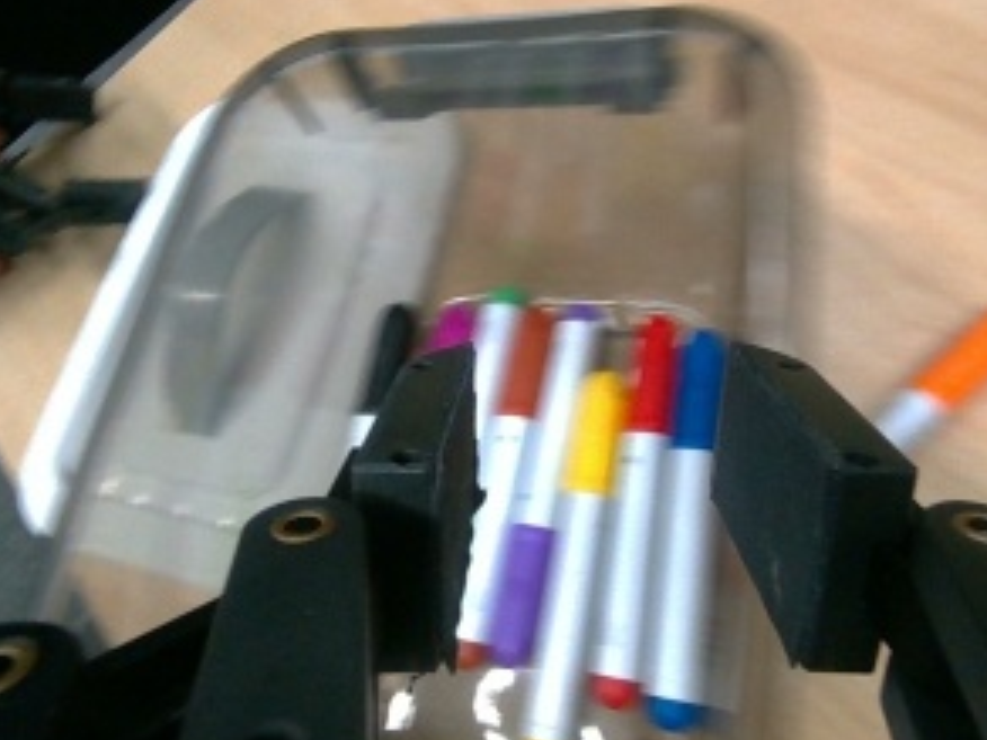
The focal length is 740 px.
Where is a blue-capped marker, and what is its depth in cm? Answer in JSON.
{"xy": [677, 626], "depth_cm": 23.4}
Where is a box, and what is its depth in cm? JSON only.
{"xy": [508, 184], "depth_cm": 33.7}
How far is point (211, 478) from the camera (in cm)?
31.3
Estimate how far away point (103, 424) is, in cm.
18.5
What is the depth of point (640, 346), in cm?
27.1
